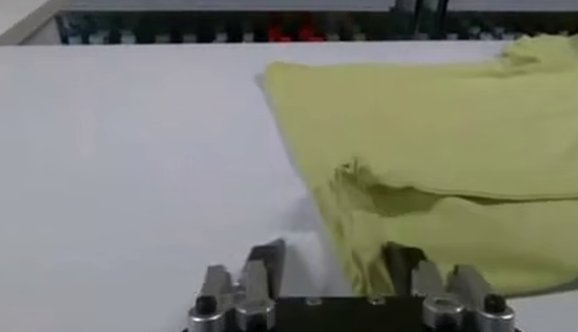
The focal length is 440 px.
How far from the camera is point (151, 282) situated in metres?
0.221

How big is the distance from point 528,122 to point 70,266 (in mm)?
350

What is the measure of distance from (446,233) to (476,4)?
911 millimetres

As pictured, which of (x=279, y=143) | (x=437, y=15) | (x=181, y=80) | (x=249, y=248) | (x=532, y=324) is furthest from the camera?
(x=437, y=15)

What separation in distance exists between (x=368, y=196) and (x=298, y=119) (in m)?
0.105

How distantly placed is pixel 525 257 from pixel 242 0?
831mm

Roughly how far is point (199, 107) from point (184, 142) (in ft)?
0.174

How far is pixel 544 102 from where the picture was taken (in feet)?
1.265

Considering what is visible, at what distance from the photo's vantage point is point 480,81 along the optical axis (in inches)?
16.41

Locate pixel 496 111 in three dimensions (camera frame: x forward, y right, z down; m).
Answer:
(0.370, 0.181, -0.047)

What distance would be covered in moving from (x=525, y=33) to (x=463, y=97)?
1.046 metres

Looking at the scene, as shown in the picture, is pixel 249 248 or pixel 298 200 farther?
pixel 298 200

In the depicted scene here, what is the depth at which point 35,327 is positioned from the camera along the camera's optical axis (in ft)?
0.654

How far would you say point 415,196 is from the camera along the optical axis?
0.274 meters

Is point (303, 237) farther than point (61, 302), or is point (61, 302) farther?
point (303, 237)

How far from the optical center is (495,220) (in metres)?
0.259

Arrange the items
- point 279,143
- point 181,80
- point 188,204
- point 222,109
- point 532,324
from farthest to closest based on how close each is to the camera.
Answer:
point 181,80 > point 222,109 > point 279,143 > point 188,204 > point 532,324

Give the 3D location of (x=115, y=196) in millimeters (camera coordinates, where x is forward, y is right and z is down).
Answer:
(274, -106, 18)

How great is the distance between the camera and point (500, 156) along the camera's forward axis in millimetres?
316

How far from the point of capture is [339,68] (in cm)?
42.8

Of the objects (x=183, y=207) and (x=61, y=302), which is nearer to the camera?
(x=61, y=302)

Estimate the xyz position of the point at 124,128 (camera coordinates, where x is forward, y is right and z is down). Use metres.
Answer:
(0.338, -0.125, -0.028)

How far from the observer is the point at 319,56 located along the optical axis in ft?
1.507
